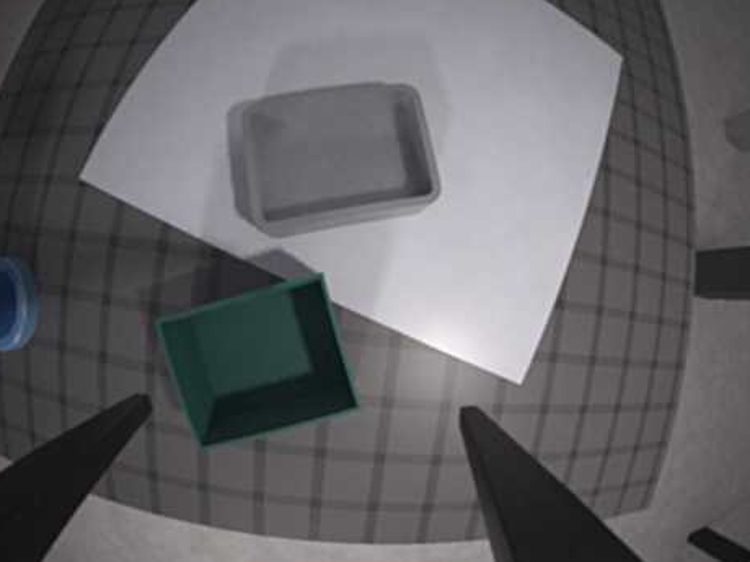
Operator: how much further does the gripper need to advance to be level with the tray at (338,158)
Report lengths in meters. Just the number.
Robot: 0.213
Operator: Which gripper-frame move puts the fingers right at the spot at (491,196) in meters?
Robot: 0.125 to the right; 0.065 up; 0.231 forward
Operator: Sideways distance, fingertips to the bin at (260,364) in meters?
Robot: 0.070 to the left
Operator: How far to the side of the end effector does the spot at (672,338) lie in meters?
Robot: 0.374 to the right
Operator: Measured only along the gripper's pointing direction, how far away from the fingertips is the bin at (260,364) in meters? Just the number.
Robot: 0.159
